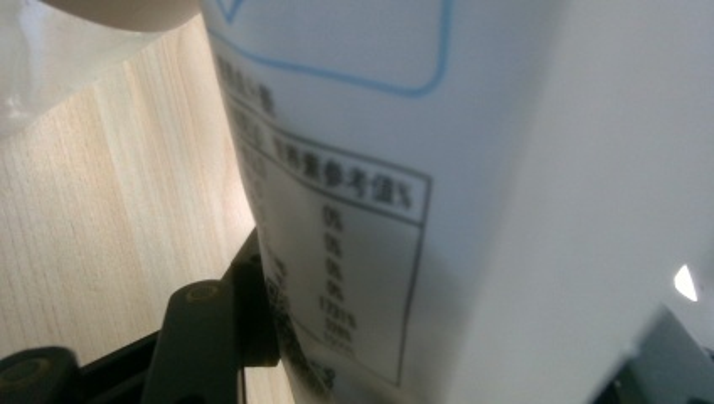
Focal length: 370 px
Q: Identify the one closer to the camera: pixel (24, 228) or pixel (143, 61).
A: Pixel (24, 228).
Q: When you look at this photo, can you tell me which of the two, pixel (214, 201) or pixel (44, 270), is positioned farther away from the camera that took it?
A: Pixel (214, 201).
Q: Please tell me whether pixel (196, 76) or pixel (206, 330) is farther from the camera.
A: Pixel (196, 76).
